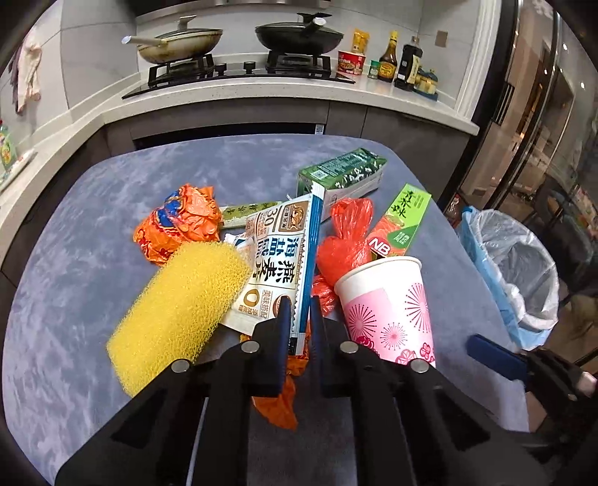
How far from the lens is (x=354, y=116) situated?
23.53 inches

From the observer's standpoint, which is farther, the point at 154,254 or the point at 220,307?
the point at 154,254

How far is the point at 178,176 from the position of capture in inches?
11.72

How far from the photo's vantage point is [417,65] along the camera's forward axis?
0.65m

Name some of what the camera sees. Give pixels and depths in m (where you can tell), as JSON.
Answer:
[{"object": "kitchen counter", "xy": [239, 93], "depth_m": 0.483}, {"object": "blue table", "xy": [74, 261]}, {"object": "red plastic bag", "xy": [344, 243], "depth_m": 0.187}, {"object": "orange wrapper", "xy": [179, 224], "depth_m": 0.181}, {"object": "yellow sponge", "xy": [175, 310], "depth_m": 0.126}]

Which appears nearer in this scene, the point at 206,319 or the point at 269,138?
the point at 206,319

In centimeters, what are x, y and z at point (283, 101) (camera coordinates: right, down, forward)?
(-4.4, -38.1, 53.6)

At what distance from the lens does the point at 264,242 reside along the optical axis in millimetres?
156

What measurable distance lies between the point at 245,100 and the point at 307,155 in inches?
12.81

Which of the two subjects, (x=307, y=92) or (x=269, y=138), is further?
(x=307, y=92)

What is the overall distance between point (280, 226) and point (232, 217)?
4.09 inches

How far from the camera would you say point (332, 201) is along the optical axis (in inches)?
9.15

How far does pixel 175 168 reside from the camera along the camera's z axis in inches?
12.25

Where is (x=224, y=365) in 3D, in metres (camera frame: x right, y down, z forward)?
(-0.026, 0.043, 0.069)

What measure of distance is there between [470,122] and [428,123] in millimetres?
251

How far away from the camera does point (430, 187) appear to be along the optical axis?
874mm

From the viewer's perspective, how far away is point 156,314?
0.403 ft

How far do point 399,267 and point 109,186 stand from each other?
1.409ft
